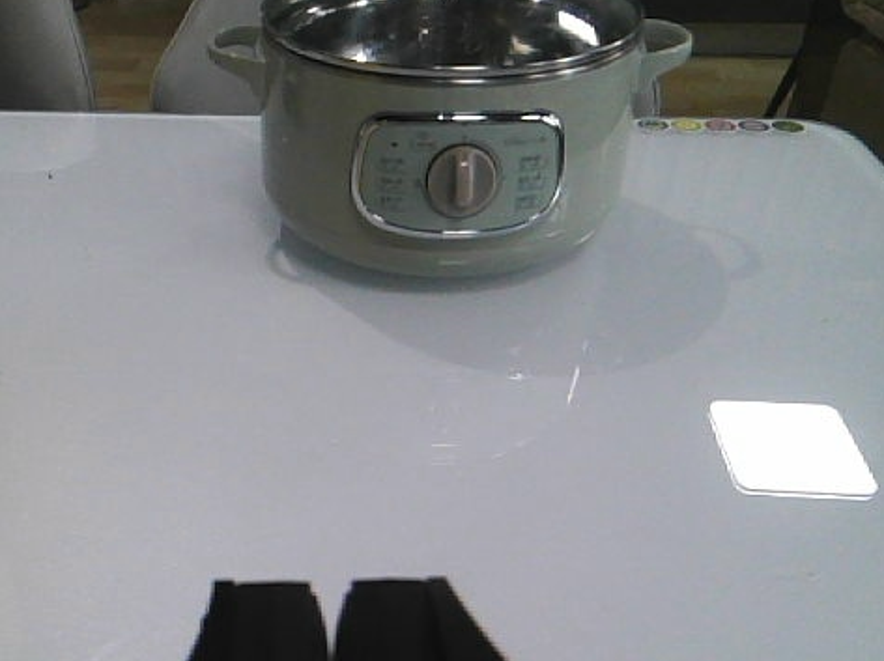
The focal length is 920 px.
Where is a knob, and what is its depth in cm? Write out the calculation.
Position in the image: (462, 174)
Opposite edges: (462, 144), (462, 217)
Apparent span = 217 - 144 = 73 px
Real span ≈ 4.1 cm
Depth = focal length × real span / apparent span = 920 × 4.1 / 73 = 51.7 cm
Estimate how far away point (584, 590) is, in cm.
39.0
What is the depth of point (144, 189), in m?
0.72
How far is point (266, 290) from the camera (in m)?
0.60
